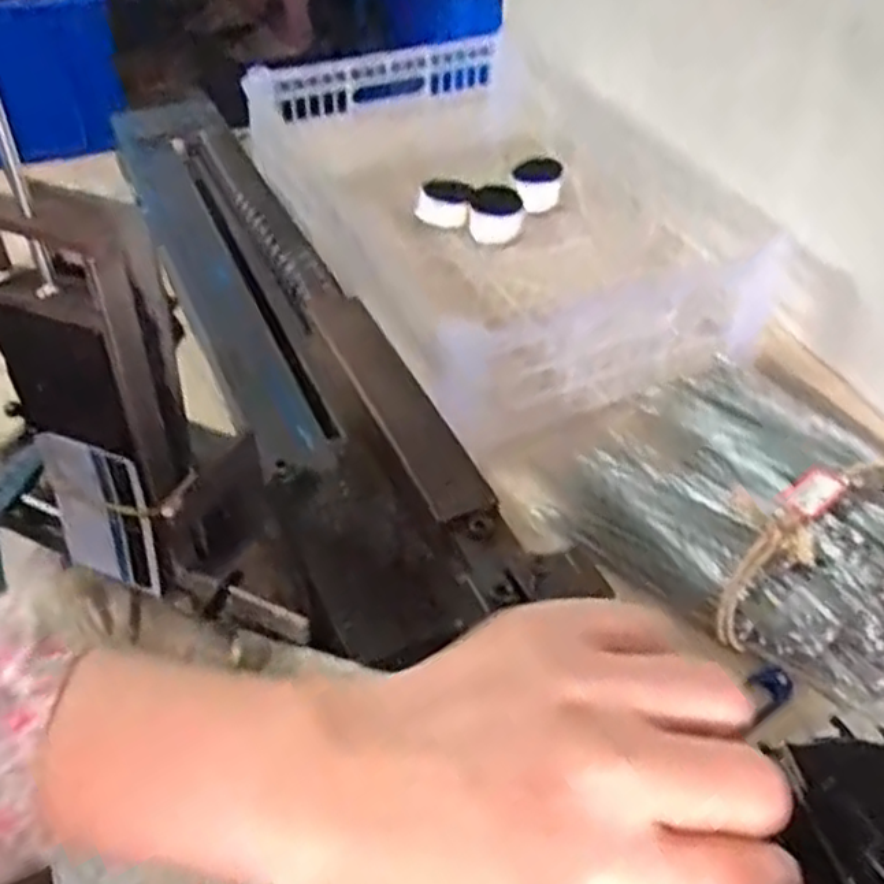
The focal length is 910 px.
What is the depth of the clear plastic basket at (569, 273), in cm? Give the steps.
Edges: (243, 84), (769, 311)
Physical span ≈ 46.9 cm
Span in the image = sqrt((769 - 243)^2 + (311 - 84)^2) = 573 px
Distance = focal length * physical span / span in the image = 910 * 46.9 / 573 = 74.5 cm
